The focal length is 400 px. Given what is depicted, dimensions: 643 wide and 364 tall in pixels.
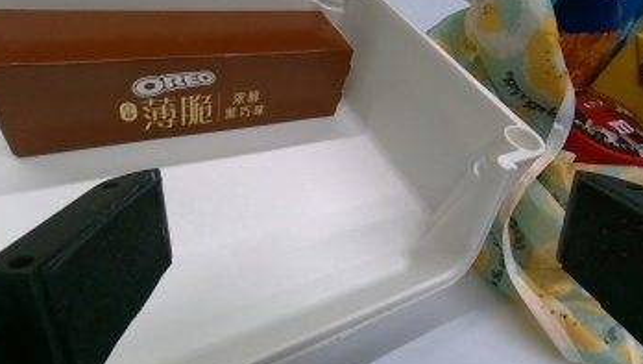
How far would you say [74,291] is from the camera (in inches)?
2.50

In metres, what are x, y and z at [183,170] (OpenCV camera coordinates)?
(-0.076, -0.006, 0.224)

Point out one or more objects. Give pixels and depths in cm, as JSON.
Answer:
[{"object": "long brown cardboard box", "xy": [157, 76], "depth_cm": 20.5}]

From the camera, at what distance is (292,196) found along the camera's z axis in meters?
0.228

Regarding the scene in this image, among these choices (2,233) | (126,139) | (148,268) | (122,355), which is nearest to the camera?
(148,268)

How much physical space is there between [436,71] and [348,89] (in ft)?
0.283

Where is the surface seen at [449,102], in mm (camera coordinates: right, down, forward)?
(69, -42, 211)

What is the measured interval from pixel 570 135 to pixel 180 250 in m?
0.203

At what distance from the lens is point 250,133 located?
25.5 centimetres

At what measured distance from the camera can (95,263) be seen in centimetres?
6.8

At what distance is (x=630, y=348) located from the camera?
0.644 feet

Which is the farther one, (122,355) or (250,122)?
(250,122)

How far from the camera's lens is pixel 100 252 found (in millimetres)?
69

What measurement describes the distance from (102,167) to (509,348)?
0.228 meters

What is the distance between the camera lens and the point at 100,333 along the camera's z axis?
7.0cm

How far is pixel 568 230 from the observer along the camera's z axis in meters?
0.086

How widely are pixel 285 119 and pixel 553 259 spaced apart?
17.5 centimetres

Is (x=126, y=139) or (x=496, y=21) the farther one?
(x=126, y=139)
